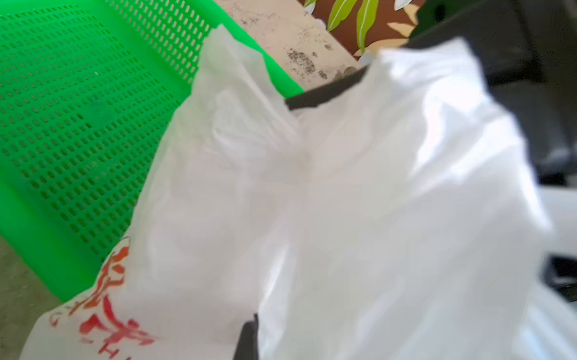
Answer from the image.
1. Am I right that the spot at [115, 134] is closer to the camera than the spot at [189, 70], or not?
yes
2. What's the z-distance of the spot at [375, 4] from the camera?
26.5 in
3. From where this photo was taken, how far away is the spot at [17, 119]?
10.3 in
